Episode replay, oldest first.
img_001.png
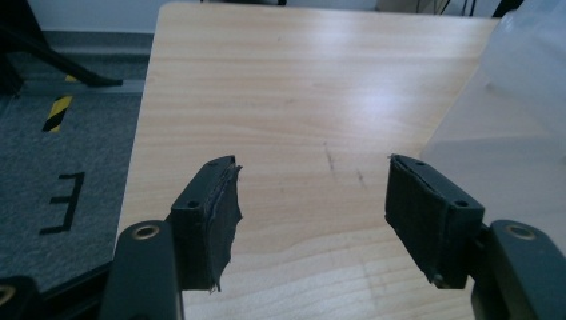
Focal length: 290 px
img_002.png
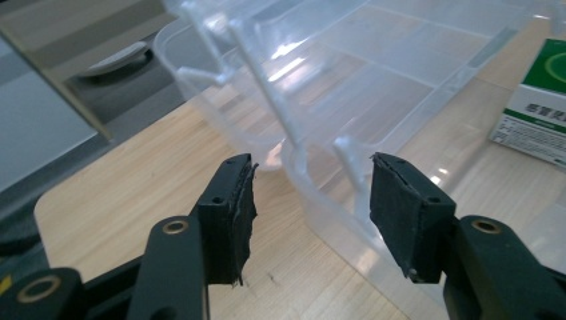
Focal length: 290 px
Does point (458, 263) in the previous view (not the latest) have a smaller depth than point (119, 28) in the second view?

yes

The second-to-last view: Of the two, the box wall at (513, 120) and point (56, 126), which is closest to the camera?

box wall at (513, 120)

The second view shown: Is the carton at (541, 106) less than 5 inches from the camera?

no

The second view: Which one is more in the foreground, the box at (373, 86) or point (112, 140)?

box at (373, 86)

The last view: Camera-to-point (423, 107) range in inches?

13.9

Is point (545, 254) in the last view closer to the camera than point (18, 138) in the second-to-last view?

yes

